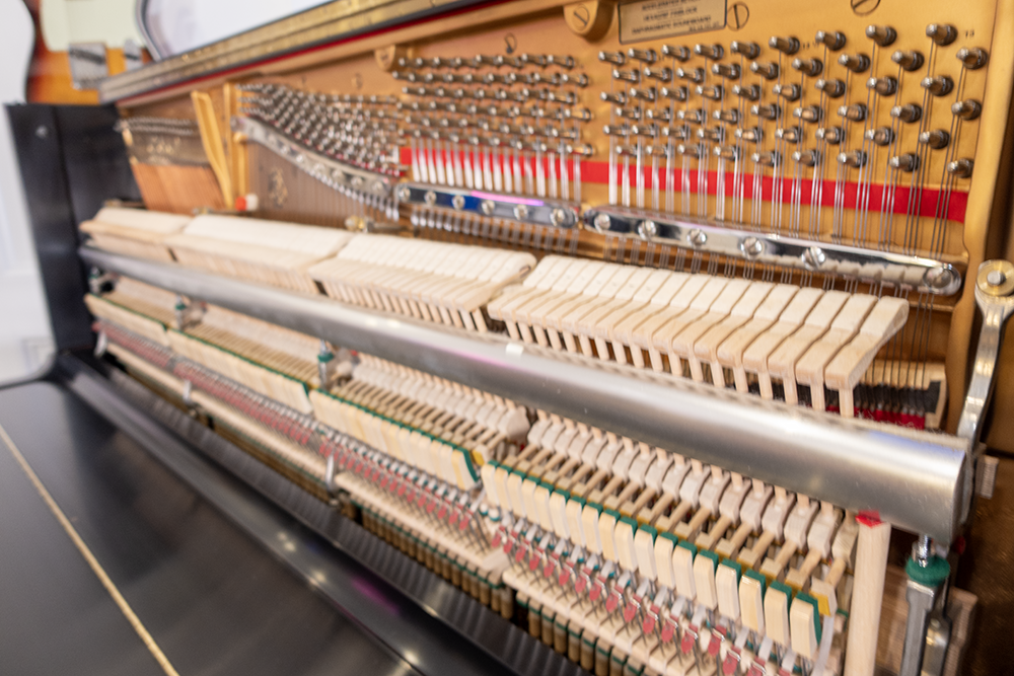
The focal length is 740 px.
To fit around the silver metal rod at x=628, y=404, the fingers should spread 2.1 inches.
